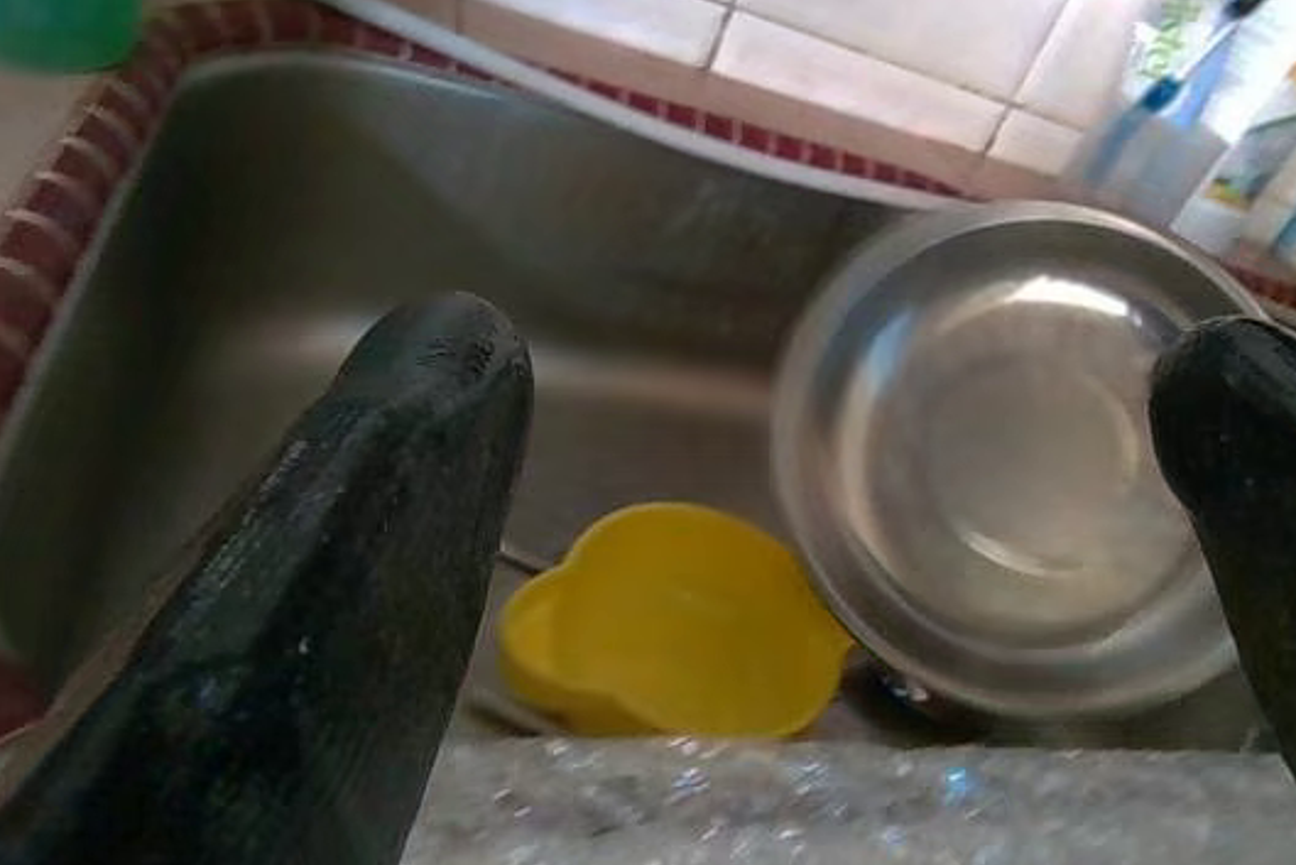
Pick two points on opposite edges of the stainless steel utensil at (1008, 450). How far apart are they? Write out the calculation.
Actual span ~ 16.9 cm
Edges: (990, 711), (1026, 205)
Apparent span = sqrt((1026 - 990)**2 + (711 - 205)**2) = 507 px
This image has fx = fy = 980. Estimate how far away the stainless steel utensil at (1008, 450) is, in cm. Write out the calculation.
Distance from the camera = focal length * actual span / apparent span = 980 * 16.9 / 507 = 32.7 cm
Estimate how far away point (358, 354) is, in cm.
8.7
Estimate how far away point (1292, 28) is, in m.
0.55
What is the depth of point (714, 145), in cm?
45.1
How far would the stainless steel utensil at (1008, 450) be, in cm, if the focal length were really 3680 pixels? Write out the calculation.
Distance from the camera = focal length * actual span / apparent span = 3680 * 16.9 / 507 = 122.7 cm
